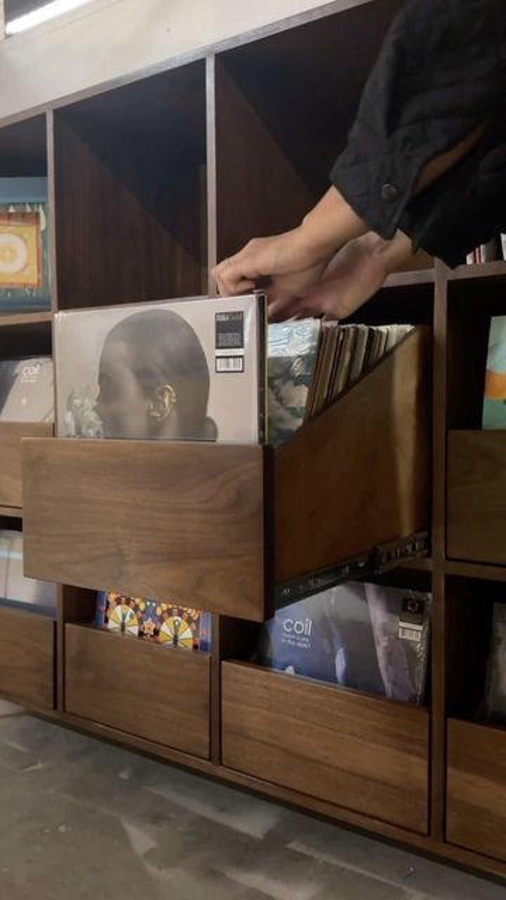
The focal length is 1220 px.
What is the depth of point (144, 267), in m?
2.64
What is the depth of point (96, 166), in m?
2.52
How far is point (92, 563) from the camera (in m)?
1.75
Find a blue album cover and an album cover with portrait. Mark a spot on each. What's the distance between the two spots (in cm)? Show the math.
Blue album cover: at (354, 640), depth ≈ 215.4 cm
Album cover with portrait: at (165, 370), depth ≈ 170.1 cm
Gap in the image plane ≈ 53.8 cm
Depth gap = 215.4 − 170.1 = 45.3 cm
Total distance = √(gap in the image plane² + depth gap²) = √(53.8² + 45.3²) = 70.3 cm
